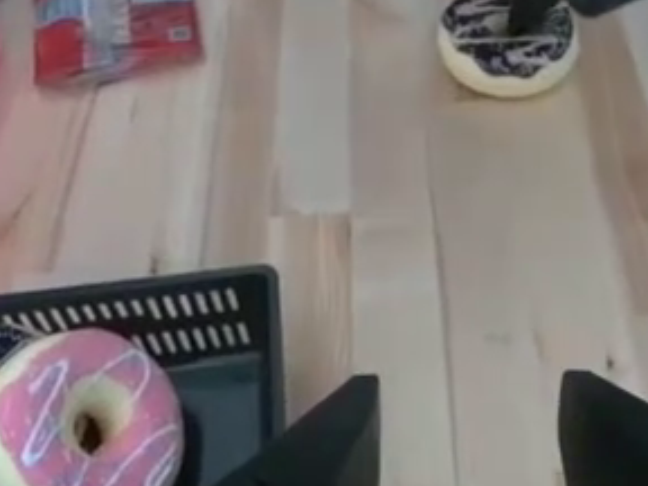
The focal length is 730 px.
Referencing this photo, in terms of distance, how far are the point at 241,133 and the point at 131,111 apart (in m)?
0.074

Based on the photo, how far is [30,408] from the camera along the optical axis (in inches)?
10.83

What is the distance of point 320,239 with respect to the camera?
1.285 ft

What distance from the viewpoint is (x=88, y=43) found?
1.594 ft

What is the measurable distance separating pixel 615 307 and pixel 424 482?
0.426 feet

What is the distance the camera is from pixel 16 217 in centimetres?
42.6

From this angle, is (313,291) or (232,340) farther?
(313,291)

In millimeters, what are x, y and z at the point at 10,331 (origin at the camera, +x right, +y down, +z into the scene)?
(-128, 37, 314)

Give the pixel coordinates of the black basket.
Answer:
(194, 313)

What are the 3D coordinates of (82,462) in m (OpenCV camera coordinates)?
(-0.089, 0.082, 0.280)

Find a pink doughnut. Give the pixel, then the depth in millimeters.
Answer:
[75,433], 284 millimeters

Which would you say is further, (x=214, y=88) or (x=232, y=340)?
(x=214, y=88)

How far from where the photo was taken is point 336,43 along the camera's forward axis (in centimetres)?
48.2

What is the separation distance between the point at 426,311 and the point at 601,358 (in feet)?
0.287

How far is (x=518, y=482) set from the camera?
30.4 centimetres

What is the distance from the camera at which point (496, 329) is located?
1.141 ft

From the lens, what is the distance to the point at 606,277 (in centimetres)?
35.7

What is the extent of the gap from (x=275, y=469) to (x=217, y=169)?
0.366m

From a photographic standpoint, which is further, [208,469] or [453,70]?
[453,70]
